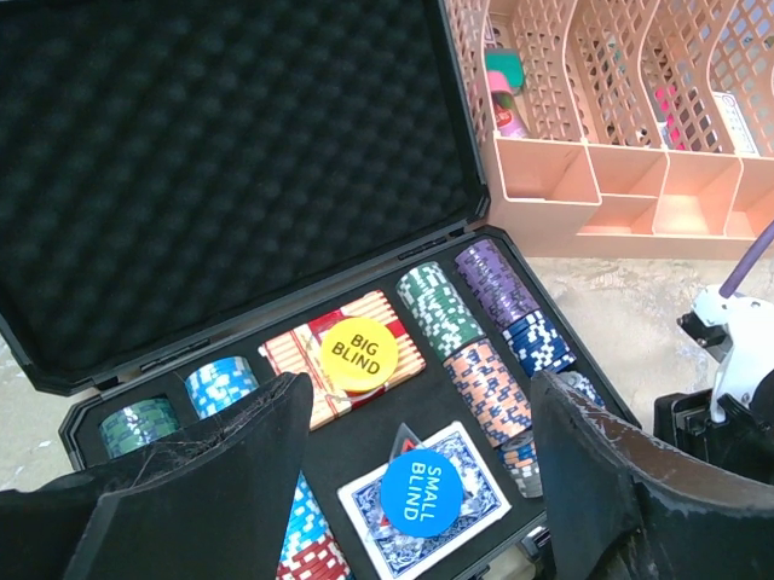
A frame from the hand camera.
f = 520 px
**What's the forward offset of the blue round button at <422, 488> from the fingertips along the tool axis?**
42mm.

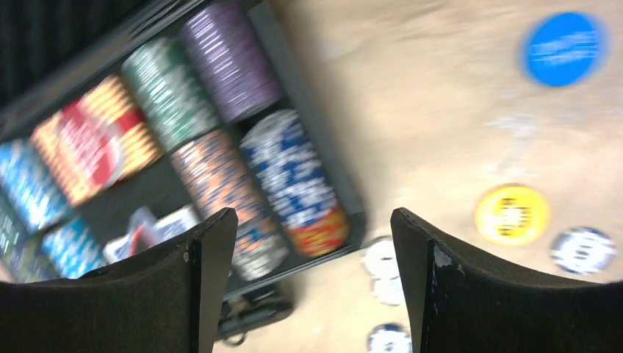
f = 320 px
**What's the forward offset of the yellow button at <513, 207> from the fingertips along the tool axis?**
64mm.

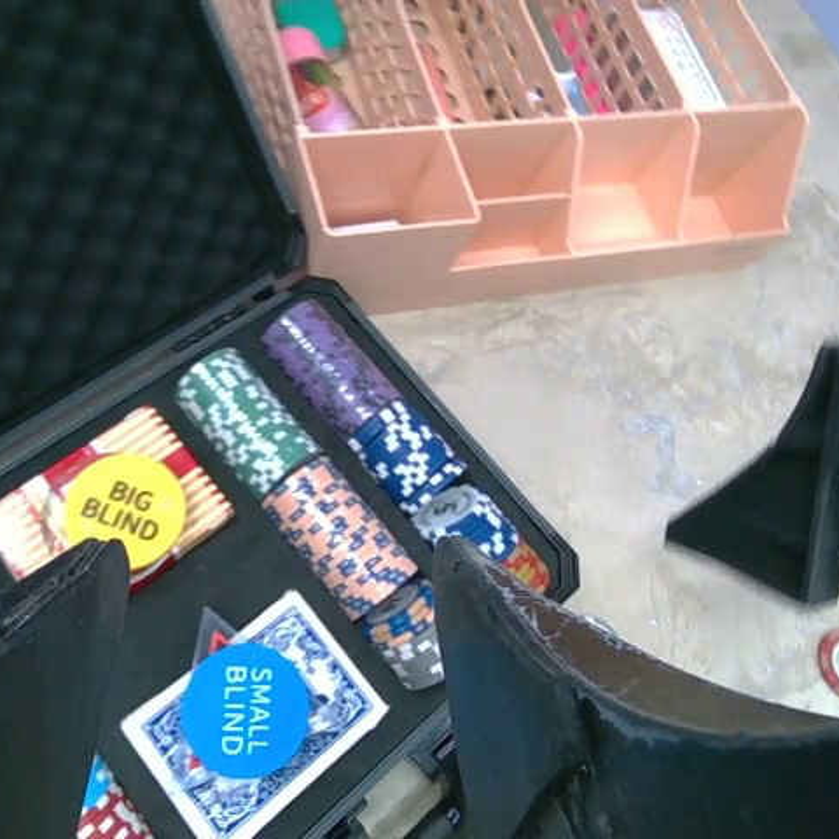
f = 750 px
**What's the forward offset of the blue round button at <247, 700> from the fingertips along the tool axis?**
37mm.

